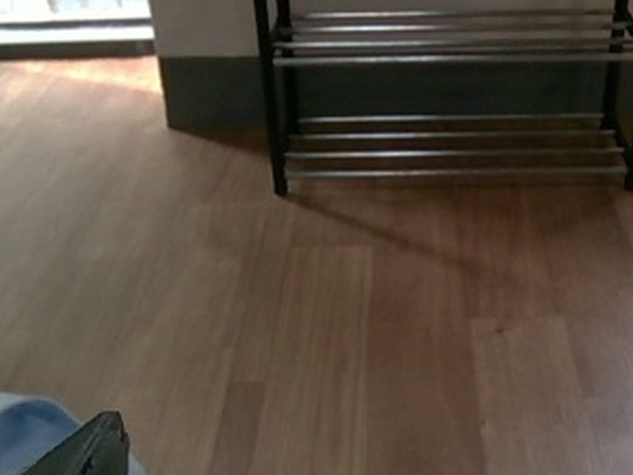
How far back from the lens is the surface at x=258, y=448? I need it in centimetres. 78.4 cm
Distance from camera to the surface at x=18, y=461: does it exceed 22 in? yes
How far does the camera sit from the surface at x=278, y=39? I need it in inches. 49.9 in
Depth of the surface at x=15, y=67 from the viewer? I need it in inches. 64.8 in
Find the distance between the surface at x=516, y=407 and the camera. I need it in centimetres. 79.6 cm
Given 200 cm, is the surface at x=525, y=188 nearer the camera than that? yes
